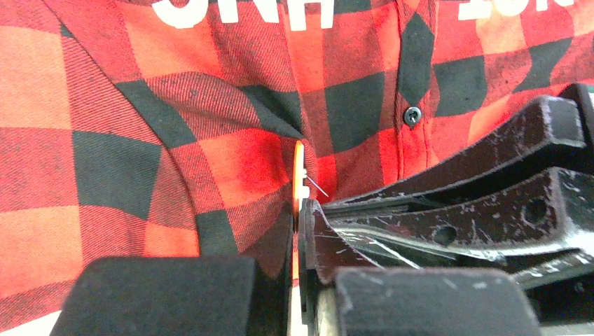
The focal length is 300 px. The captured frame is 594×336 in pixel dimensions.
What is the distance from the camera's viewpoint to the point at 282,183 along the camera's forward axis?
0.16 meters

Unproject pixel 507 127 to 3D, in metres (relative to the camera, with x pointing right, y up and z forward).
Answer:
(0.074, 0.015, 0.108)

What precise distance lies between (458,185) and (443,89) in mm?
110

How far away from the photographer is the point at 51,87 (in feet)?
0.40

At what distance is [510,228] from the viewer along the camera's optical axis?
0.301 ft

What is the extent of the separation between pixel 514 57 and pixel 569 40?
0.173 ft

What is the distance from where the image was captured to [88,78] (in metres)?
0.12

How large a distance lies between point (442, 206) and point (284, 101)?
0.08 m

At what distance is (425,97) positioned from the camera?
0.20 metres

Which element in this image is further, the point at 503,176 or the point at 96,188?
the point at 96,188

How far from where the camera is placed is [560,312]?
10.2 centimetres

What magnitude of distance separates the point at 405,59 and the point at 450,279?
17.8 centimetres

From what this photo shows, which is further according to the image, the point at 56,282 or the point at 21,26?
the point at 56,282

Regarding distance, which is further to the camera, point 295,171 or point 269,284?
point 295,171

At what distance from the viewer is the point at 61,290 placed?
14.2cm

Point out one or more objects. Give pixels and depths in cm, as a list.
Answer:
- cloth (175,140): 14.1 cm
- brooch (299,164): 13.1 cm

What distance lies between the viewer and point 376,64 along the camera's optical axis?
0.18 metres

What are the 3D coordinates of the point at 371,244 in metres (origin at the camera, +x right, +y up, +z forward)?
(0.036, -0.040, 0.157)
